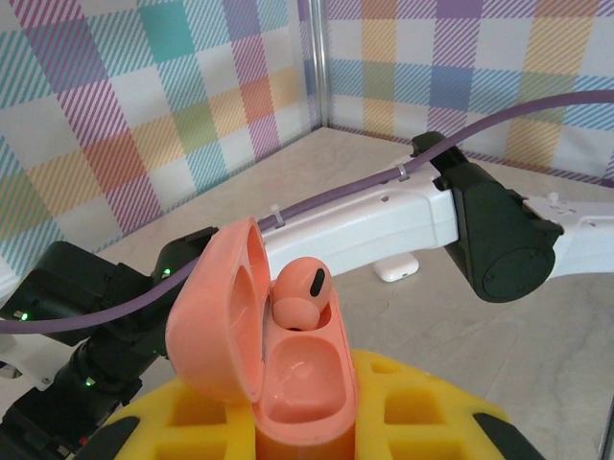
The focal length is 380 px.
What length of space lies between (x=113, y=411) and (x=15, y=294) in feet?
0.497

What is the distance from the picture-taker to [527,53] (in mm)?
672

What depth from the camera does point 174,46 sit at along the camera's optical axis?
0.680 metres

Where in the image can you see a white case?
(398, 269)

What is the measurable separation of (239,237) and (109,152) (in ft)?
2.173

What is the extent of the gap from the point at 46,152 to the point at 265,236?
0.492 metres

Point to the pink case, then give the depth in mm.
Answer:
(299, 383), 76 mm

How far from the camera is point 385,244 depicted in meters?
0.274

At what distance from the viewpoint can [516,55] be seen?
0.684 meters

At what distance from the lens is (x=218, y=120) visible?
0.798 metres

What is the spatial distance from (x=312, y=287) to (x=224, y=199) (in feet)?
2.235

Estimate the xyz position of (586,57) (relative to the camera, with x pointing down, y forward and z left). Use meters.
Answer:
(-0.290, 0.621, -0.474)

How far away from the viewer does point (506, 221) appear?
24.8 centimetres

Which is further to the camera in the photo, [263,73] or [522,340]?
[263,73]

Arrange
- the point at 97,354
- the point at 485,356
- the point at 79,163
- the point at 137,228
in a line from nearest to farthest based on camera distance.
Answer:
the point at 97,354
the point at 485,356
the point at 79,163
the point at 137,228

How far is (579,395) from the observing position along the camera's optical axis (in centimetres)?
36.5

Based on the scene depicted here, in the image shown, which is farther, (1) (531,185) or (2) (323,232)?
(1) (531,185)

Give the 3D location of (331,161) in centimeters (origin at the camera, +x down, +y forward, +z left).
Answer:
(-15.5, 83.7, -6.6)

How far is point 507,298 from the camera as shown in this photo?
0.287 metres
